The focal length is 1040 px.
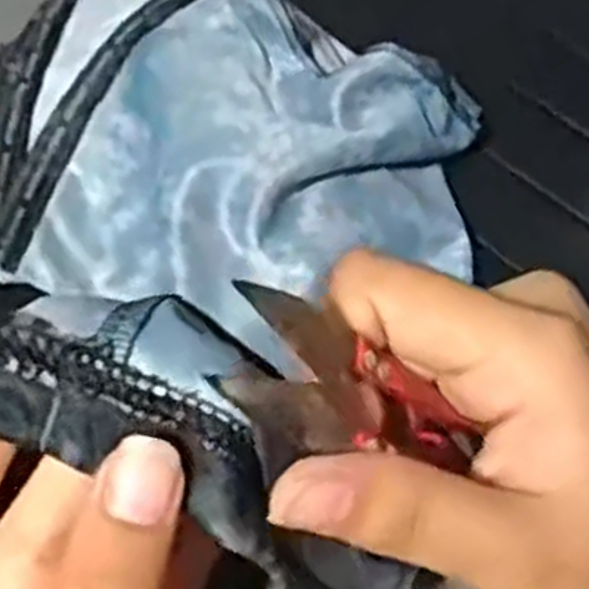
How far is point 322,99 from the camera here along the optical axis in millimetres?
552

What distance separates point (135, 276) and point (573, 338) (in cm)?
35.1

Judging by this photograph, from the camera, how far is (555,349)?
0.205 m

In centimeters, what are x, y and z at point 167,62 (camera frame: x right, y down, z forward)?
(-6.5, -12.1, 55.9)

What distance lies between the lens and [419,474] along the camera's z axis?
0.634 feet

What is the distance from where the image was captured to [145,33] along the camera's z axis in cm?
57.3

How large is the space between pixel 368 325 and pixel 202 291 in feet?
1.011

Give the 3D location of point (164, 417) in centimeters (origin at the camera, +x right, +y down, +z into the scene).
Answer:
(-2.3, 2.2, 18.5)

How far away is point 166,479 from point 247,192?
341 mm

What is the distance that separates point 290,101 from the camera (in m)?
0.568

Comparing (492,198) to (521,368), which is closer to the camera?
(521,368)

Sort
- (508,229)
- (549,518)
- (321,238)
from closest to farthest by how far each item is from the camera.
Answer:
(549,518), (321,238), (508,229)

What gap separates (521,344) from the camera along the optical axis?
0.203 metres

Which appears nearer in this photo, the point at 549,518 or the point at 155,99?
the point at 549,518

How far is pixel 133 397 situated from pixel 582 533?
0.093 meters

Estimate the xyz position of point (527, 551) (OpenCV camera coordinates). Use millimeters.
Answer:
(45, 50, 198)

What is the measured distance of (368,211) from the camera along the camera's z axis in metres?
0.540

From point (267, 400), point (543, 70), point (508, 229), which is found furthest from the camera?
point (543, 70)

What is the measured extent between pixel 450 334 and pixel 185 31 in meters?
0.410

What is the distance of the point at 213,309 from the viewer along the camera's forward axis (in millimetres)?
512

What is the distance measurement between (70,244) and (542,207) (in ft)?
0.889

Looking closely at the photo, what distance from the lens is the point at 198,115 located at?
52.8cm
